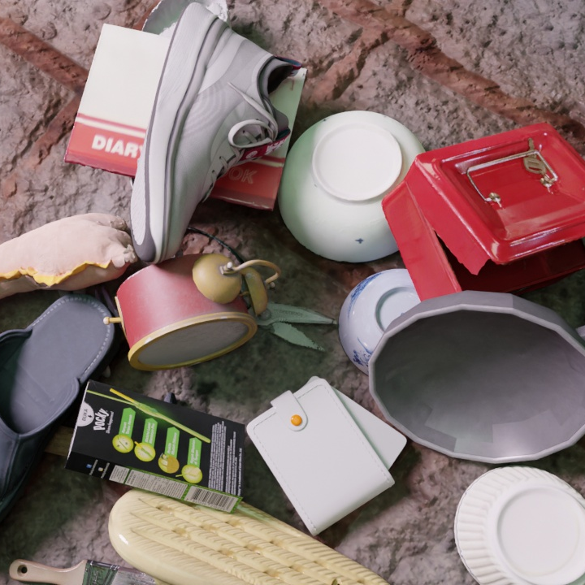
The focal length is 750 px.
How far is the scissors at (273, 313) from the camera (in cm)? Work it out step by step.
Edges: (190, 226), (325, 324)
Actual size across the view: about 16.6 cm
Size in pixels = sqrt((325 - 190)^2 + (324 - 226)^2) = 167 px
Depth = focal length * actual size / size in pixels = 750 * 16.6 / 167 = 74.6 cm
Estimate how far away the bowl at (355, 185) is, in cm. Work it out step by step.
Edges: (353, 110), (352, 263)
Actual size across the view: about 14.8 cm
Size in pixels = sqrt((353 - 352)^2 + (263 - 110)^2) = 153 px
Depth = focal length * actual size / size in pixels = 750 * 14.8 / 153 = 72.5 cm
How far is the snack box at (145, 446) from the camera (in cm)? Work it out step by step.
Edges: (75, 423), (243, 470)
Actual size across the view: about 15.1 cm
Size in pixels = sqrt((243 - 75)^2 + (470 - 423)^2) = 174 px
Depth = focal length * actual size / size in pixels = 750 * 15.1 / 174 = 65.1 cm
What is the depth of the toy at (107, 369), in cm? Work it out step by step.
Edges: (66, 291), (109, 376)
Actual size across the view: about 9.5 cm
Size in pixels = sqrt((109 - 66)^2 + (376 - 291)^2) = 95 px
Depth = focal length * actual size / size in pixels = 750 * 9.5 / 95 = 75.0 cm
